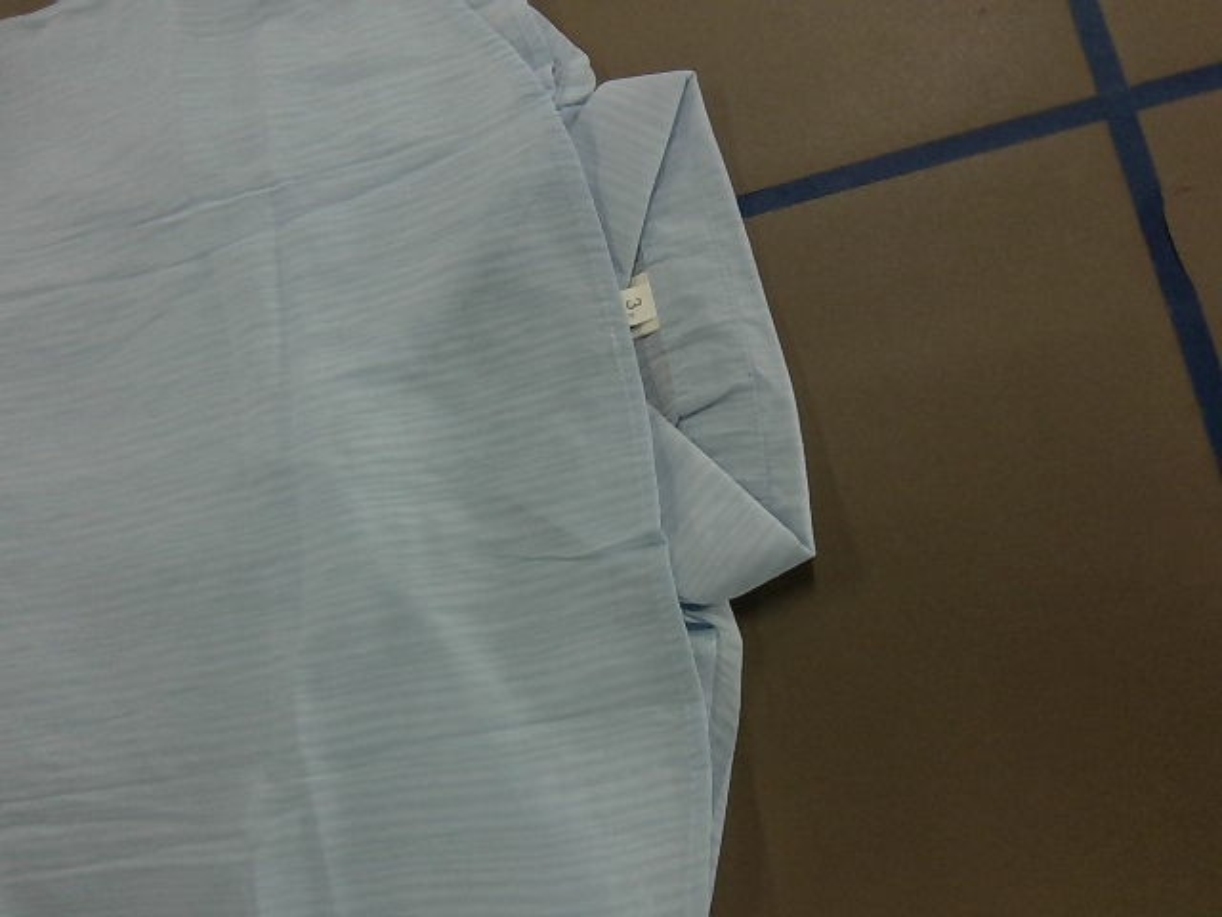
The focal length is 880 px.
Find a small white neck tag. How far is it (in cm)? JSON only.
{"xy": [638, 297], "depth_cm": 34.1}
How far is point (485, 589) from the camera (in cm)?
33.6
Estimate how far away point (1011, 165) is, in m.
0.314
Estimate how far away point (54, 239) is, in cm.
44.1
